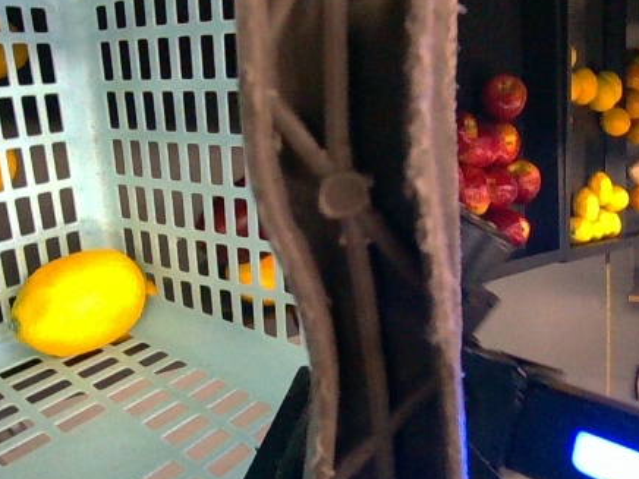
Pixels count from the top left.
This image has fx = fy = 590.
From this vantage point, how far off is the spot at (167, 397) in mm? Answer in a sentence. Measured from the camera, the spot at (167, 397) is 297 millimeters away.
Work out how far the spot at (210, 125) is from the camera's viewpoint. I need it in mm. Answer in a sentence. From the viewpoint of this photo, the spot at (210, 125) is 299 millimeters away.
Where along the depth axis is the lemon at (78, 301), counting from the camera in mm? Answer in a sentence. Along the camera's viewing axis, the lemon at (78, 301) is 315 millimeters out.
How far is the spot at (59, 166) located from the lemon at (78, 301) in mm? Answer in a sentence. The 3D distance between the spot at (59, 166) and the lemon at (78, 301) comes to 79 millimeters.
